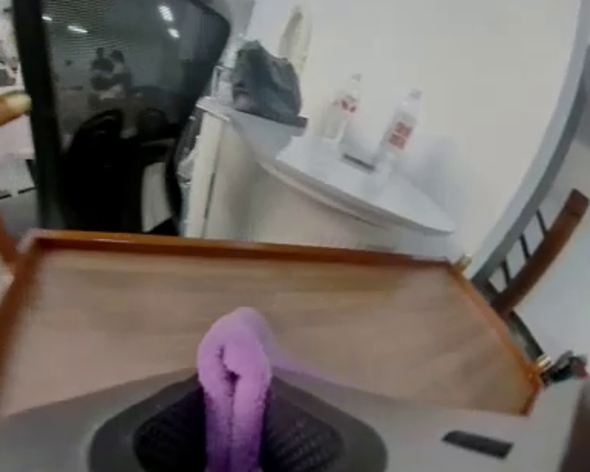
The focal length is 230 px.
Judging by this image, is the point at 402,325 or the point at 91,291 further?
the point at 402,325

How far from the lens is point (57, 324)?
0.096 meters

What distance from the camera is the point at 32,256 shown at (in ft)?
0.373

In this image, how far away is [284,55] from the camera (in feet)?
4.851

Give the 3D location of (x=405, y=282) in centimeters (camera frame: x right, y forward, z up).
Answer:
(15.5, 32.1, -6.2)

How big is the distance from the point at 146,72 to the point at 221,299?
432 mm

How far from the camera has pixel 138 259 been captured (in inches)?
6.70

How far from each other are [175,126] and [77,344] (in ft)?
1.807

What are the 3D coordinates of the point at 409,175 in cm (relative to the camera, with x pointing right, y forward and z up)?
(36.0, 71.9, 18.6)

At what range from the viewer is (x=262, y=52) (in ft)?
1.917

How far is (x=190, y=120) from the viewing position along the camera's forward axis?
1.750 ft

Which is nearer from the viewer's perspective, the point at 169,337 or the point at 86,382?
the point at 86,382

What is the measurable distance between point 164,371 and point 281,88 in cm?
81.0

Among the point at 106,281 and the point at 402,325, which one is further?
the point at 402,325

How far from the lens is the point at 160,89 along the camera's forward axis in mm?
379

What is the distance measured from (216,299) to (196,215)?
37.61 inches

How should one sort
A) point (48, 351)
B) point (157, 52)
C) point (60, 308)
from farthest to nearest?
point (157, 52)
point (60, 308)
point (48, 351)

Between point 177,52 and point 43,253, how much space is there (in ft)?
1.435

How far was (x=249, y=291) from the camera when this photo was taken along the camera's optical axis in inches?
7.78

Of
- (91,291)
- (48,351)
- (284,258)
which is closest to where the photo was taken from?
(48,351)

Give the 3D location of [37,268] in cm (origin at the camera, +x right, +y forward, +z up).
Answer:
(-20.6, 11.2, -2.4)

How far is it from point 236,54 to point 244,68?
1.97 inches

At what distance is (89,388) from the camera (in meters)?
0.082
